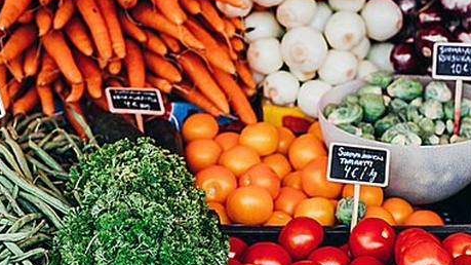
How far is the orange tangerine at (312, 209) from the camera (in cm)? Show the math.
Edge pixels: (295, 209), (334, 220)
True size: about 12.5 cm
Size in the image = sqrt((334 - 295)^2 + (220 - 209)^2) = 41 px
Focal length: about 900 px
Distance = focal length * true size / size in the image = 900 * 12.5 / 41 = 274.4 cm
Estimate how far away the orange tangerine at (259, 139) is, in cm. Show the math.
Edge pixels: (239, 139), (279, 139)
True size: about 13.7 cm
Size in the image = 279 - 239 = 40 px
Distance = focal length * true size / size in the image = 900 * 13.7 / 40 = 308.2 cm
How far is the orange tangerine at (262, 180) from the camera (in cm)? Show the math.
Edge pixels: (241, 176), (280, 190)
True size: about 13.3 cm
Size in the image = sqrt((280 - 241)^2 + (190 - 176)^2) = 41 px
Distance = focal length * true size / size in the image = 900 * 13.3 / 41 = 292.0 cm
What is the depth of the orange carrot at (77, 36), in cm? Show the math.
Edge pixels: (70, 19), (92, 56)
True size: about 14.8 cm
Size in the image = sqrt((92 - 70)^2 + (56 - 19)^2) = 43 px
Distance = focal length * true size / size in the image = 900 * 14.8 / 43 = 309.8 cm
